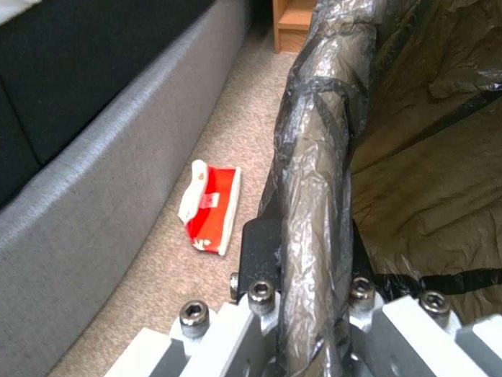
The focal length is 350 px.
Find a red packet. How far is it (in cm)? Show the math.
Location: (209, 197)
Edge pixels: (180, 201), (235, 212)
Span in pixels = √((235 - 180)² + (212 - 201)²) = 56 px
Real span ≈ 9.9 cm
Distance = focal length × real span / span in pixels = 350 × 9.9 / 56 = 61.9 cm
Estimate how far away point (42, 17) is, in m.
0.39
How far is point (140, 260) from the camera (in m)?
0.59
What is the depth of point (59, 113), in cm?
43.8
